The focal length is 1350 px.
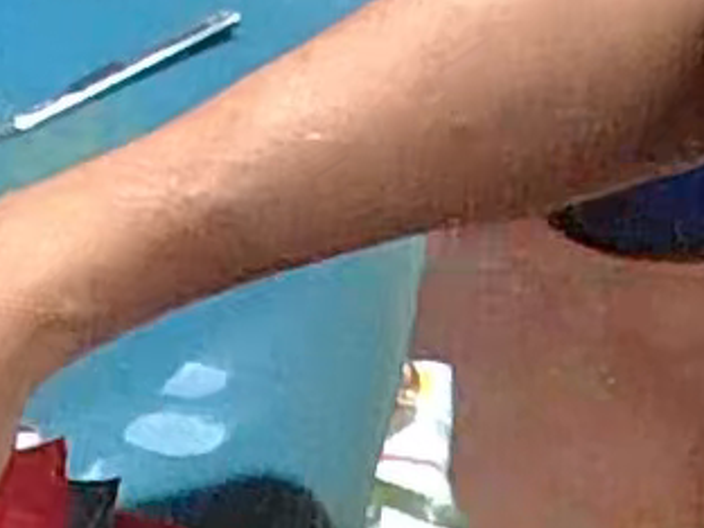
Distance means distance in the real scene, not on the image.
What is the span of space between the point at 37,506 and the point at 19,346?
0.06 m

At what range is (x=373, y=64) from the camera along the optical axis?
37.7cm

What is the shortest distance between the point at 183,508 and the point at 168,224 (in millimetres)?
136

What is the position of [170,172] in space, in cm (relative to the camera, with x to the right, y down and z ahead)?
(-4.8, -2.4, 35.7)

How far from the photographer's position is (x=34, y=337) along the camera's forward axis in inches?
13.69

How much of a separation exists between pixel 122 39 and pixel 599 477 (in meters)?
0.86

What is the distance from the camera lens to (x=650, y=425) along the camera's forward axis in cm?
137.7

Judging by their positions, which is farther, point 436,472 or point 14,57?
point 436,472

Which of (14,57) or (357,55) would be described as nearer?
(357,55)

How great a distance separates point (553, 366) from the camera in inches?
54.63

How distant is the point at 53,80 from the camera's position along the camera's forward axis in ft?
2.00

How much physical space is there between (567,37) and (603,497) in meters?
1.02

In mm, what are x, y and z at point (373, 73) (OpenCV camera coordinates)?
(6, -53, 375)

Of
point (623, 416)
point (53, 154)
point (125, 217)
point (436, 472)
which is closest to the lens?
point (125, 217)

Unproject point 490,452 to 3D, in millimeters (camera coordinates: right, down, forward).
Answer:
(137, 187, 1349)

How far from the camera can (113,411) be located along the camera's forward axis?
46.8 centimetres

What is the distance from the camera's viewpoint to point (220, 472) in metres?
0.46

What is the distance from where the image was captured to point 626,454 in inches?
53.60

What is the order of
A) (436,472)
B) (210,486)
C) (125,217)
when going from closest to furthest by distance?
(125,217) → (210,486) → (436,472)

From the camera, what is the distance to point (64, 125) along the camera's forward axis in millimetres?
596

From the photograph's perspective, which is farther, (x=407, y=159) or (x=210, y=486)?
(x=210, y=486)

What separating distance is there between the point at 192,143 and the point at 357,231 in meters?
0.06

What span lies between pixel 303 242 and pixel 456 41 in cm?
7.1
